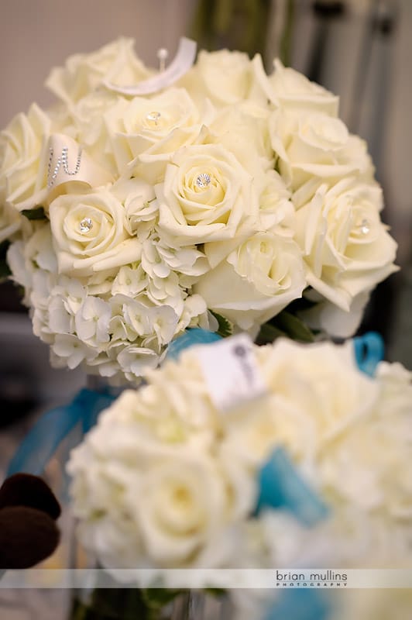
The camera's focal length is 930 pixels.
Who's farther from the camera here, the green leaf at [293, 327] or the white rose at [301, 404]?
Looks like the green leaf.
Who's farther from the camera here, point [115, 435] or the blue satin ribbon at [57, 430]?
Looks like the blue satin ribbon at [57, 430].
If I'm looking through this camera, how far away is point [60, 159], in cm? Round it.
Roughly 63 cm from the viewpoint.
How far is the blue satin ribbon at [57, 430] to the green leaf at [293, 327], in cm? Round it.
Looks like 20 cm.
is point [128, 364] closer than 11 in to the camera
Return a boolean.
false
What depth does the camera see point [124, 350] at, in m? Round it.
It's about 0.62 m away.
